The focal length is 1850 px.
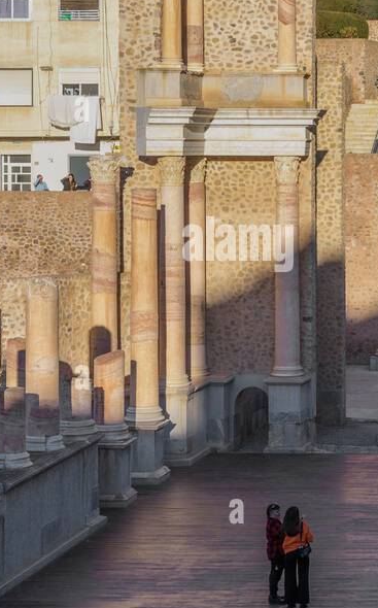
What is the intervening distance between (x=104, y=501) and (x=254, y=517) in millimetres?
2313

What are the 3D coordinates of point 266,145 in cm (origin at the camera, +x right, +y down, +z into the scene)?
(128, -262, 3063)

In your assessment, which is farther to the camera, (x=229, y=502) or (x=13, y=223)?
(x=13, y=223)

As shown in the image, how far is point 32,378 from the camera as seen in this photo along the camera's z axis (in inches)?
896

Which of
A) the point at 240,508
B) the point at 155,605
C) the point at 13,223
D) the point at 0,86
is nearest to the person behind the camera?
the point at 155,605

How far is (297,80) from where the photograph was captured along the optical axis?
30629 mm

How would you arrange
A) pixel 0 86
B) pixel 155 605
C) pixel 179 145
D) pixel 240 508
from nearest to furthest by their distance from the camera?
1. pixel 155 605
2. pixel 240 508
3. pixel 179 145
4. pixel 0 86

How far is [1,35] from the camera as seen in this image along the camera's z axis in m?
51.2

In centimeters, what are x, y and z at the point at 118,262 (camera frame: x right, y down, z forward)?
(-113, -67, 2977)

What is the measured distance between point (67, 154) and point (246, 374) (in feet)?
67.7

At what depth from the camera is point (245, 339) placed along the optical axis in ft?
104

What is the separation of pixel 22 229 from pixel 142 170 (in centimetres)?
1062

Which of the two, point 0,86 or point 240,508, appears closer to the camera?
point 240,508

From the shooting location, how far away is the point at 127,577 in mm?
20388

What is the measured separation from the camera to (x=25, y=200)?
4097cm

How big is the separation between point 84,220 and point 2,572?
2159cm

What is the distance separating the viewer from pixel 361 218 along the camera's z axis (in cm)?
4801

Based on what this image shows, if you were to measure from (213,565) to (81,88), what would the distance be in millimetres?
31846

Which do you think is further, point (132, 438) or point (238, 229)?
point (238, 229)

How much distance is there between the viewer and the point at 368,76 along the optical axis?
55928mm

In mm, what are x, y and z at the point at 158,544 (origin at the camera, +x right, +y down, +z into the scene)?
(-373, 2908, 22395)

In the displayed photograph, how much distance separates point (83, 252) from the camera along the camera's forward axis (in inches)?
1614

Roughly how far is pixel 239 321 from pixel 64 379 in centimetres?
378
